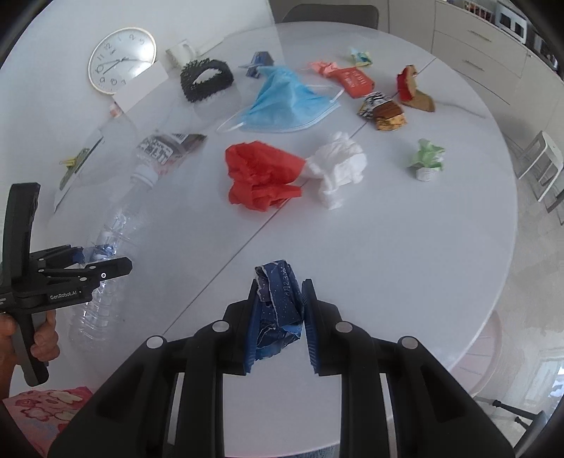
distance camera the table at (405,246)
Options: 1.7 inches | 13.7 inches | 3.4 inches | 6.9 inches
6.9 inches

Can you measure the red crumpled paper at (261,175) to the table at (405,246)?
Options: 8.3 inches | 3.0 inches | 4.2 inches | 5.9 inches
5.9 inches

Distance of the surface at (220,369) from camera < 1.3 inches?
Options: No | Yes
No

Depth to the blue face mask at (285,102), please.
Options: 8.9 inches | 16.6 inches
8.9 inches

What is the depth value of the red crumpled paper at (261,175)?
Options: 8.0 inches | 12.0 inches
8.0 inches

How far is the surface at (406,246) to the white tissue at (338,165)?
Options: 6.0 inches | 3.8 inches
3.8 inches

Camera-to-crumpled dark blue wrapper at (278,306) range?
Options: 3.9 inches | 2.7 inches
3.9 inches

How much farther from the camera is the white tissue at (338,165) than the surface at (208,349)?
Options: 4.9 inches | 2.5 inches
4.9 inches

